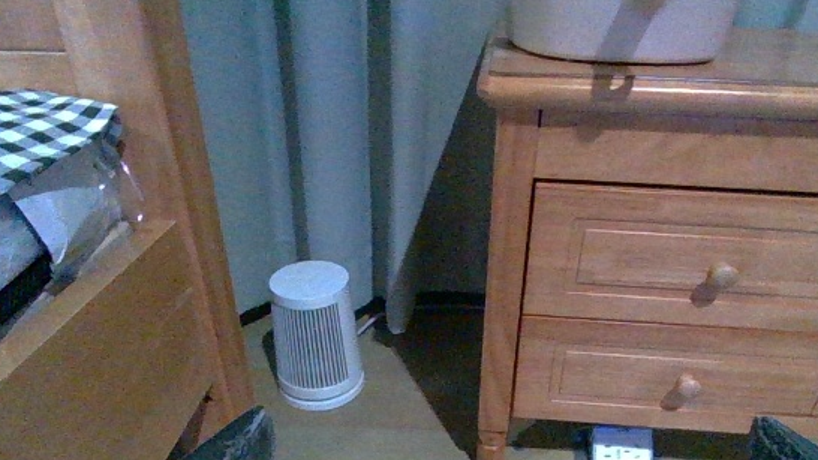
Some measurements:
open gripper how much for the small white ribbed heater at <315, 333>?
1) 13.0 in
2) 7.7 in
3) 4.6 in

3

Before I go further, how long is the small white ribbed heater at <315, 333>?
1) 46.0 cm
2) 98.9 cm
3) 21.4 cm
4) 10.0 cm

3

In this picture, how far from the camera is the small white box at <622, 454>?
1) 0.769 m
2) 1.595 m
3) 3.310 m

1

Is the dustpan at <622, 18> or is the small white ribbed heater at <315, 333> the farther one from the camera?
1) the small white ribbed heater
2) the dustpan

1

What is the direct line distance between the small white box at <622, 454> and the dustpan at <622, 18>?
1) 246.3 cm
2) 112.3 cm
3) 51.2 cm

3

